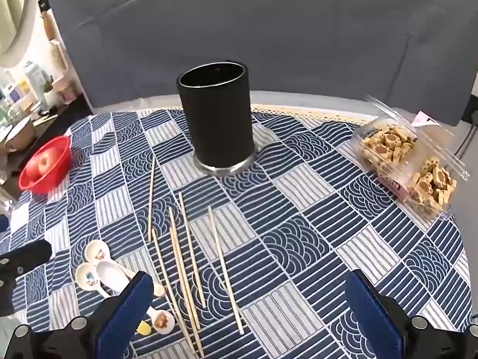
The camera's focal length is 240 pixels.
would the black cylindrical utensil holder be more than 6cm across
yes

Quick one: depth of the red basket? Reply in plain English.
Roughly 40cm.

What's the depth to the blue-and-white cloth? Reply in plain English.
Close to 34cm.

